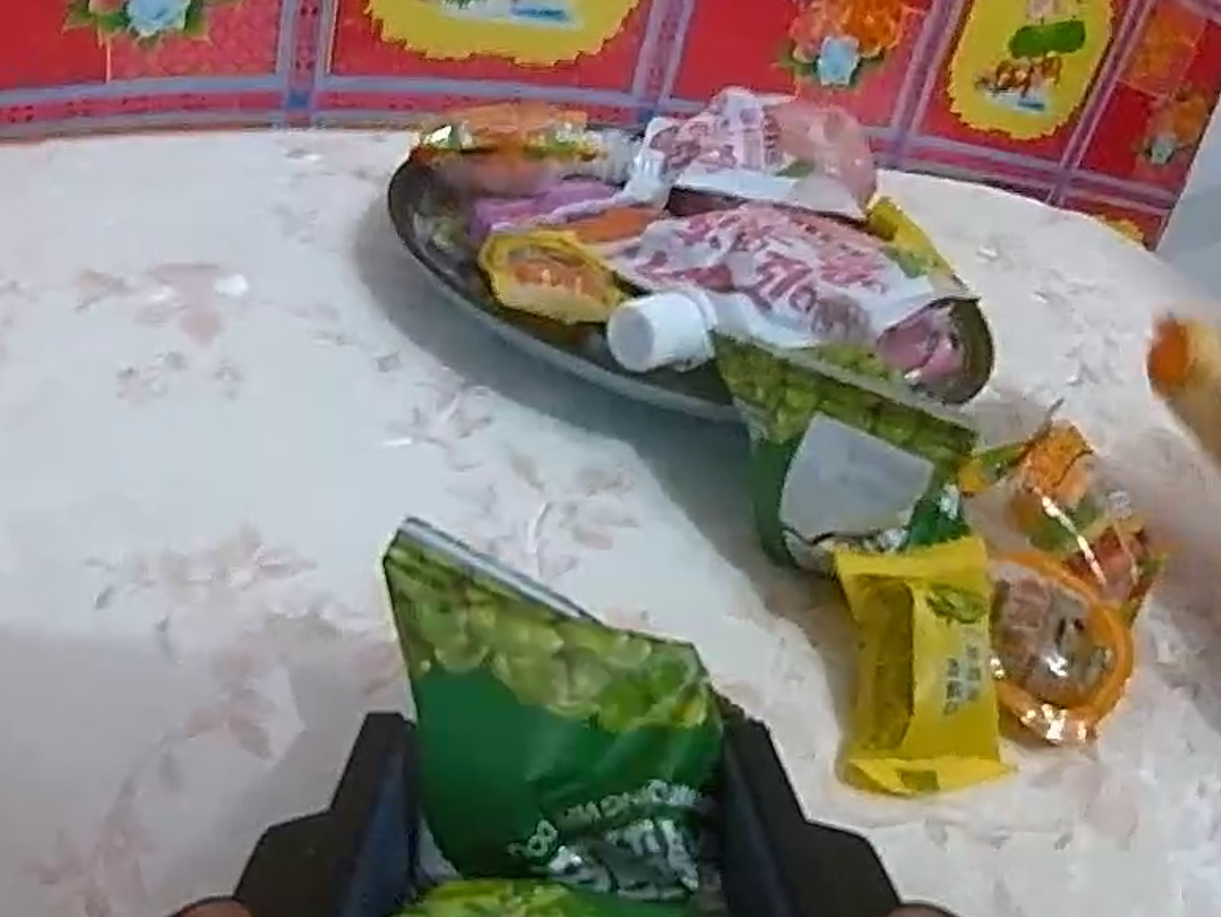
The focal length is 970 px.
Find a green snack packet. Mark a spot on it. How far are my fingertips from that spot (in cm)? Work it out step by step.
Where the fingertips would meet: at (555, 742), depth ≈ 13.1 cm
Green snack packet: at (854, 460), depth ≈ 16.3 cm
Ahead = object depth − fingertip depth = 16.3 − 13.1 = 3.2 cm
Right of the fingertips ≈ 5.2 cm
Down from the fingertips ≈ -4.0 cm
Distance = √(ahead² + right² + down²) = √(3.2² + 5.2² + (-4.0)²) = 7.3 cm
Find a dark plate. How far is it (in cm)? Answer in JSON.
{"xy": [425, 217], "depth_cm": 24.4}
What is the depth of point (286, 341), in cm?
21.9
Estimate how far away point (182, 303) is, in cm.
22.3
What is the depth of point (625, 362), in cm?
19.8
